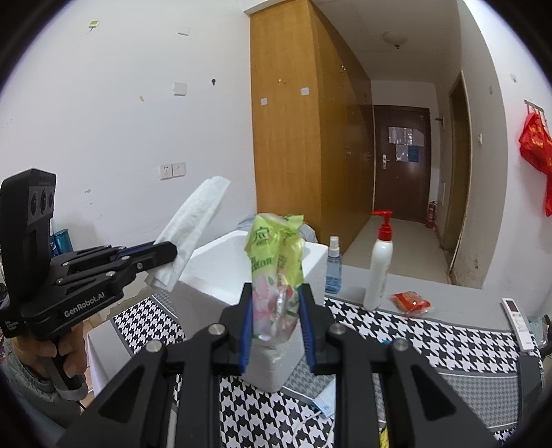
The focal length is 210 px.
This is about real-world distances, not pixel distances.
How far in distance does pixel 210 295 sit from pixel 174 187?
113.7 cm

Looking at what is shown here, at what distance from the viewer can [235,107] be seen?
4.533 ft

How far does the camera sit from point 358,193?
2468mm

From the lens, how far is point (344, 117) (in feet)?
5.581

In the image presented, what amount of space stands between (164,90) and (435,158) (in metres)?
3.801

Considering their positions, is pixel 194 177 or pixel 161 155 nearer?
pixel 161 155

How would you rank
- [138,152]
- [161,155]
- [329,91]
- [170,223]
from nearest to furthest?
[170,223] < [138,152] < [161,155] < [329,91]

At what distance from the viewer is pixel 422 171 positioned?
2.875 metres

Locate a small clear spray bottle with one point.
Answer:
(334, 264)

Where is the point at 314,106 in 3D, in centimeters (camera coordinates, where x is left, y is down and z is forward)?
(-26.2, -88.2, 125.2)

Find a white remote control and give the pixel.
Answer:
(518, 322)

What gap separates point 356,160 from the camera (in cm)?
222.0

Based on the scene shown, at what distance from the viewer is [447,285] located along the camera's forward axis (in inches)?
15.88

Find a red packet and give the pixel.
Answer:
(411, 302)

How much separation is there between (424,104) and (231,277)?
4015mm

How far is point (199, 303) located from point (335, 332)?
19.1cm

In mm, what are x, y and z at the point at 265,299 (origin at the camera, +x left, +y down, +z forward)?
(5, 32, 100)

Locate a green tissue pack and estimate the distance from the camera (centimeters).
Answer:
[276,255], 11.4 centimeters

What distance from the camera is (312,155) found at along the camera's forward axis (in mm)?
1396

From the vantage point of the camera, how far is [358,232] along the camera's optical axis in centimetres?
279.8

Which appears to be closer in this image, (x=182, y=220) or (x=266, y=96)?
(x=182, y=220)
